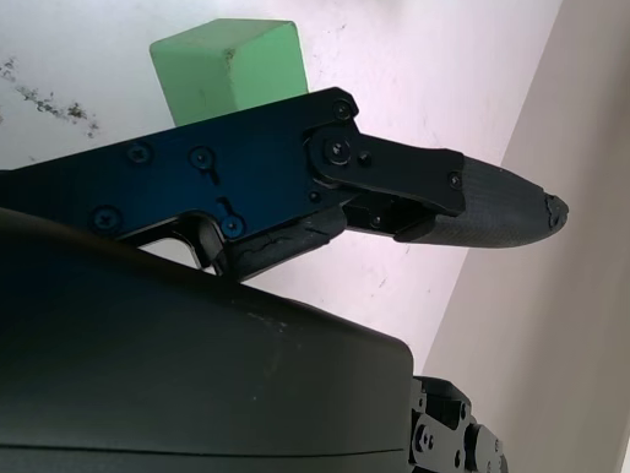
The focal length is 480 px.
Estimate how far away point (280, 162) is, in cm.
8.7
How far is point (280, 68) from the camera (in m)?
0.222
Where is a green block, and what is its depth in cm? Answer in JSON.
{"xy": [221, 68], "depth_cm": 19.7}
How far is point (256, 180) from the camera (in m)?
0.084
